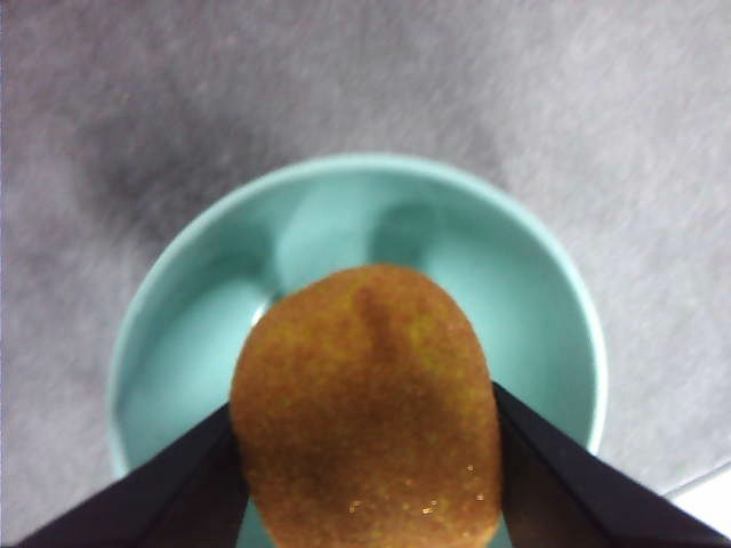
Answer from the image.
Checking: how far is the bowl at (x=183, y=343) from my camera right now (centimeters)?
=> Approx. 14.7 cm.
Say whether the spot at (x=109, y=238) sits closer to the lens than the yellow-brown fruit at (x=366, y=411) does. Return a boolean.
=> False
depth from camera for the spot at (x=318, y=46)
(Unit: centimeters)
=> Approx. 16.7 cm.
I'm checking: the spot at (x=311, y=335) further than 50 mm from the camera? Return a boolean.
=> True
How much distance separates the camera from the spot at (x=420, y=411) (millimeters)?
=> Approx. 88 mm.
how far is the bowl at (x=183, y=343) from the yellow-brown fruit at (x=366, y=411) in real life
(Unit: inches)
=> Approx. 3.1 in.
